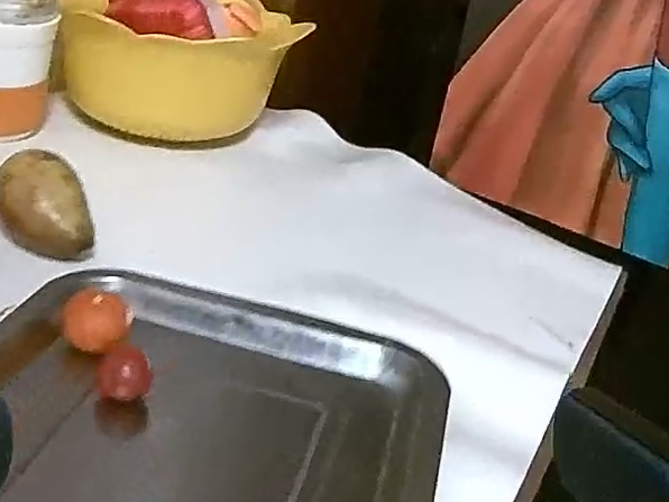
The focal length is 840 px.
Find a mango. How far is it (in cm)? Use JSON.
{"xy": [44, 201], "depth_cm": 44.7}
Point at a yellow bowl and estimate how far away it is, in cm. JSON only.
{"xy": [176, 81], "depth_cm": 61.1}
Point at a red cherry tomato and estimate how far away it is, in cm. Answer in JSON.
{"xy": [125, 376], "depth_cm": 35.7}
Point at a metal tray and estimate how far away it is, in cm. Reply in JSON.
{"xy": [385, 376], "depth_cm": 40.3}
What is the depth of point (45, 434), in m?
0.33
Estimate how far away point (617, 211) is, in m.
0.89
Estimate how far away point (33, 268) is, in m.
0.45
